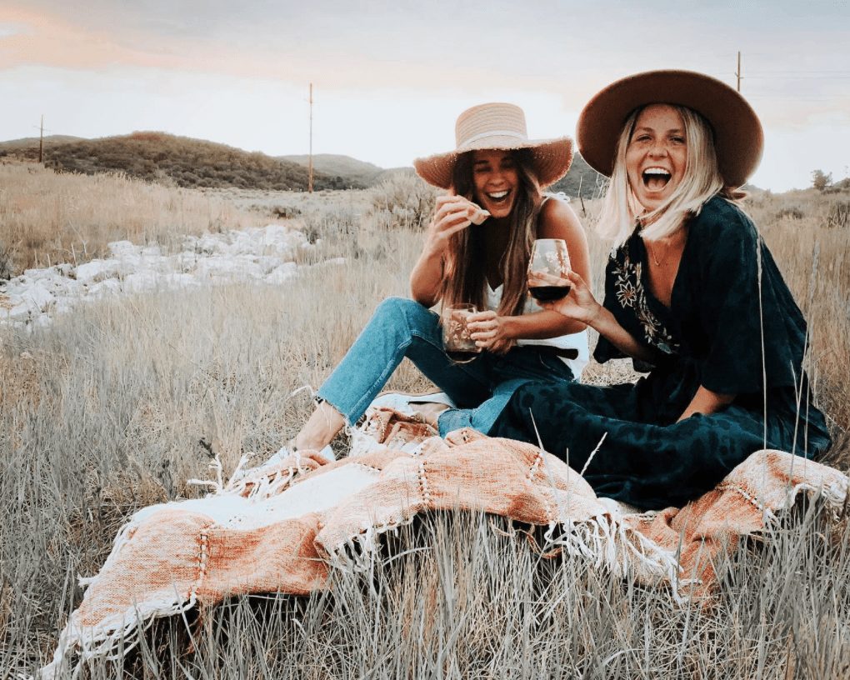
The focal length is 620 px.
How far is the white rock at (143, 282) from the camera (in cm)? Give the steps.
Opposite edges: (122, 282), (160, 274)
True span ≈ 33.6 cm
Span in pixels = √((160 - 122)² + (282 - 274)²) = 39 px
Distance = focal length · true span / span in pixels = 620 · 33.6 / 39 = 534.2 cm
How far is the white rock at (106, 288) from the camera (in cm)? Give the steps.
Opposite edges: (87, 293), (122, 284)
True span ≈ 30.0 cm
Span in pixels = √((122 - 87)² + (293 - 284)²) = 36 px
Distance = focal length · true span / span in pixels = 620 · 30.0 / 36 = 516.7 cm
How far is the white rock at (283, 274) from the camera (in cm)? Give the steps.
Opposite edges: (266, 282), (296, 265)
True span ≈ 37.2 cm
Span in pixels = √((296 - 266)² + (282 - 265)²) = 34 px
Distance = focal length · true span / span in pixels = 620 · 37.2 / 34 = 678.4 cm
